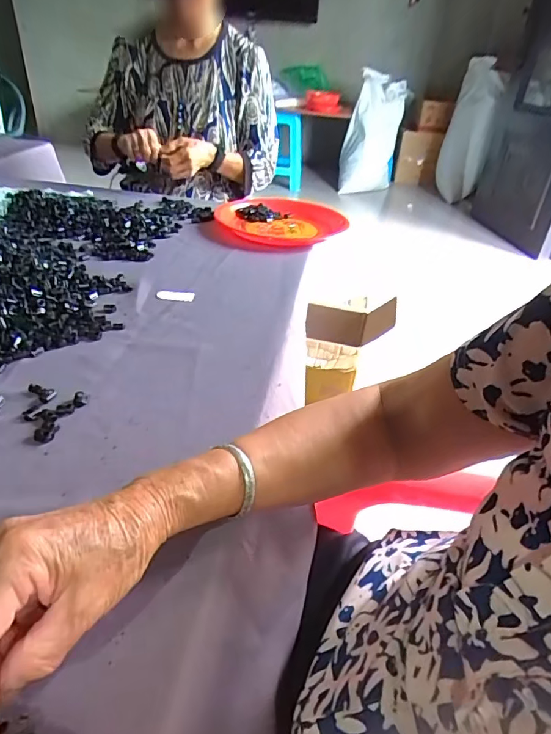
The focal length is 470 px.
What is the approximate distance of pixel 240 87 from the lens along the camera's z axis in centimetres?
133.7

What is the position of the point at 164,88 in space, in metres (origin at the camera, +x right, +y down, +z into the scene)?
(-0.266, -0.663, 1.115)

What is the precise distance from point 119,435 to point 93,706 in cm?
21.5

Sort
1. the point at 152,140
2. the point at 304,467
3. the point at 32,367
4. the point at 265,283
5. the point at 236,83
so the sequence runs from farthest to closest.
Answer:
the point at 236,83, the point at 152,140, the point at 265,283, the point at 32,367, the point at 304,467

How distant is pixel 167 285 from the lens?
0.68 metres

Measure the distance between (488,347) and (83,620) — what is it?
284mm

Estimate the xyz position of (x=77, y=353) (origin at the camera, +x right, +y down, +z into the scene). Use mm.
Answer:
(-221, -15, 521)

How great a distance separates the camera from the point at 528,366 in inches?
10.94

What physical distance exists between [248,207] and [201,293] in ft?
1.30

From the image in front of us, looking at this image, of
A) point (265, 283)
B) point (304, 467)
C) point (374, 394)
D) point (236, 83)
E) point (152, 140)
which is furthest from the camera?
point (236, 83)

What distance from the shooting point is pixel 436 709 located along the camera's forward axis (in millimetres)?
231

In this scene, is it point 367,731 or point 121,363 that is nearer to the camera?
point 367,731

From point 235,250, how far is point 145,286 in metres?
0.22

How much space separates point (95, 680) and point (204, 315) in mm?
429

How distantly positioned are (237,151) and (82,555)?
1.20 metres

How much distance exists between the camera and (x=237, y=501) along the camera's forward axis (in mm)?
323

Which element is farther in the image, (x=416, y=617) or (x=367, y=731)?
(x=416, y=617)

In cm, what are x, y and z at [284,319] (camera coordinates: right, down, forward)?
(1.2, -6.5, 63.8)

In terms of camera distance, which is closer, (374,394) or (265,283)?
(374,394)

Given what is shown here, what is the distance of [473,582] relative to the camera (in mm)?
243

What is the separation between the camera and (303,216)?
38.49 inches

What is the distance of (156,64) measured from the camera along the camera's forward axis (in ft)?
3.70

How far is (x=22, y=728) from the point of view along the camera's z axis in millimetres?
236
